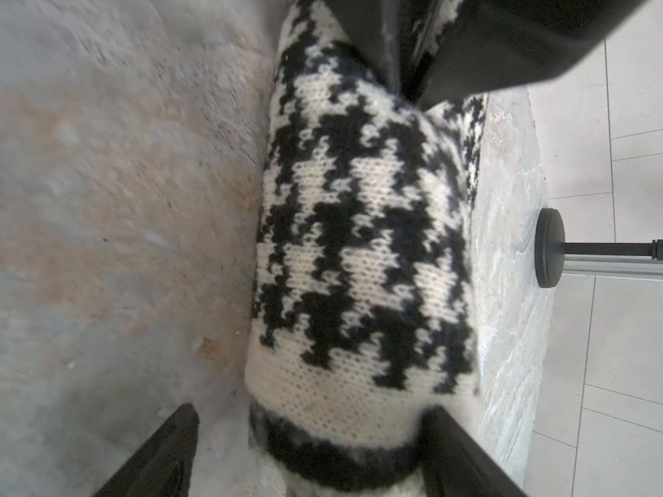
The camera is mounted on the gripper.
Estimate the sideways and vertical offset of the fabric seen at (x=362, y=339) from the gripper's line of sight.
I'd say 1.4 cm right and 3.1 cm up.
